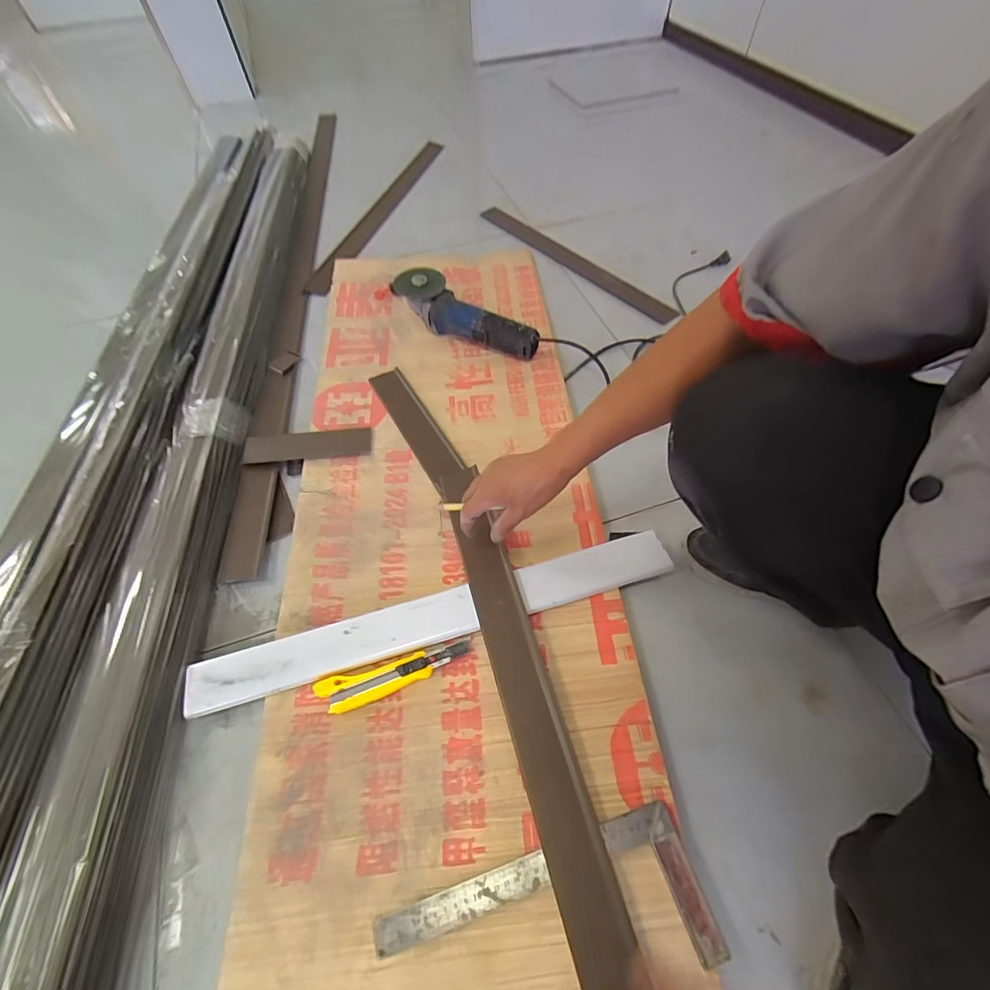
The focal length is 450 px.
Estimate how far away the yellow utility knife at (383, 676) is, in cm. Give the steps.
Edges: (315, 695), (469, 650)
Actual size across the view ≈ 19.0 cm
Apparent size = sqrt((469 - 315)^2 + (695 - 650)^2) = 160 px
Distance = focal length * actual size / apparent size = 450 * 19.0 / 160 = 53.4 cm
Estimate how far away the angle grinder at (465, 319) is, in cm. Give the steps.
Edges: (395, 276), (532, 358)
Actual size across the view ≈ 30.3 cm
Apparent size = sqrt((532 - 395)^2 + (358 - 276)^2) = 160 px
Distance = focal length * actual size / apparent size = 450 * 30.3 / 160 = 85.2 cm
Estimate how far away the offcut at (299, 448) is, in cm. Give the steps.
Edges: (244, 451), (372, 440)
Actual size across the view ≈ 21.0 cm
Apparent size = sqrt((372 - 244)^2 + (451 - 440)^2) = 128 px
Distance = focal length * actual size / apparent size = 450 * 21.0 / 128 = 73.8 cm
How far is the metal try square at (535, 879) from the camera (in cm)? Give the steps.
Edges: (376, 955), (676, 829)
Actual size across the view ≈ 29.5 cm
Apparent size = sqrt((676 - 376)^2 + (955 - 829)^2) = 325 px
Distance = focal length * actual size / apparent size = 450 * 29.5 / 325 = 40.8 cm
